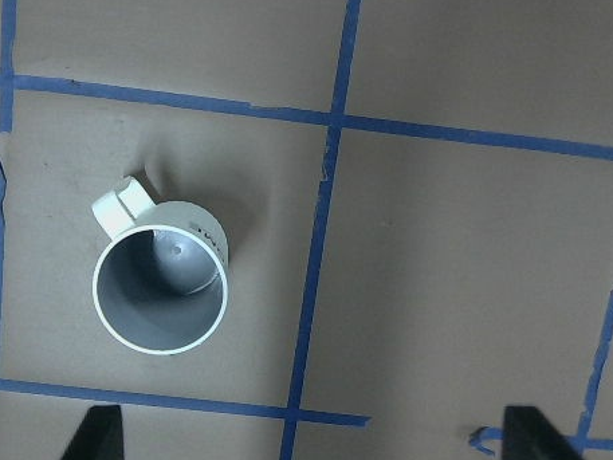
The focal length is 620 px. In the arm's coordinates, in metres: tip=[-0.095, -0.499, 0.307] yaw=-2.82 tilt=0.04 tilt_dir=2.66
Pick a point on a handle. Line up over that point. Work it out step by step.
Handle: pixel (117, 208)
Going straight down, the gripper lands at: (266, 214)
Error right in the picture ≈ -0.102 m
Error up in the picture ≈ 0.016 m
Picture right, in the arm's axes = (cos(yaw), sin(yaw)) = (cos(-2.82), sin(-2.82)) = (-0.949, -0.316)
Picture up, in the arm's axes = (-sin(yaw), cos(yaw)) = (0.316, -0.949)
Move = error right · picture right + error up · picture up = -0.102 · (-0.949, -0.316) + 0.016 · (0.316, -0.949) = (0.102, 0.017) m
Goal = tip + move = (-0.095, -0.499) + (0.102, 0.017) = (0.007, -0.482) m
Length of the move = √(0.102² + 0.017²) = 0.103 m
Lined up to begin with (within 0.02 m)? 0.103 ≥ 0.02, so no
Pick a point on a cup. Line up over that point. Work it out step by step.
Cup: pixel (158, 279)
Going straight down, the gripper lands at: (266, 214)
Error right in the picture ≈ -0.085 m
Error up in the picture ≈ -0.049 m
Picture right, in the arm's axes = (cos(yaw), sin(yaw)) = (cos(-2.82), sin(-2.82)) = (-0.949, -0.316)
Picture up, in the arm's axes = (-sin(yaw), cos(yaw)) = (0.316, -0.949)
Move = error right · picture right + error up · picture up = -0.085 · (-0.949, -0.316) + (-0.049) · (0.316, -0.949) = (0.065, 0.073) m
Goal = tip + move = (-0.095, -0.499) + (0.065, 0.073) = (-0.030, -0.426) m
Length of the move = √(0.065² + 0.073²) = 0.098 m
Lined up to begin with (within 0.02 m)? 0.098 ≥ 0.02, so no
